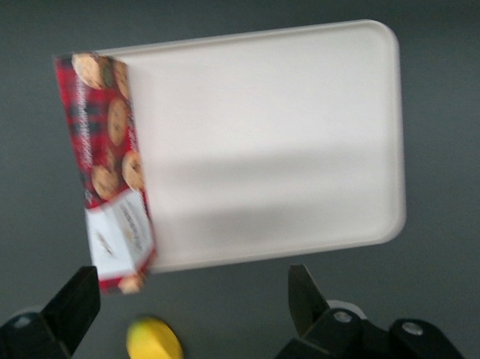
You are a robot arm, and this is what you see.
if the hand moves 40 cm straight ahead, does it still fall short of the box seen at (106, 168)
No.

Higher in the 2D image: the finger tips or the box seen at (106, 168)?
The box seen at (106, 168) is higher in the 2D image.

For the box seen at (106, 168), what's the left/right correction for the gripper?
The TCP must translate sideways to align with the box seen at (106, 168), by 9 cm to the left.

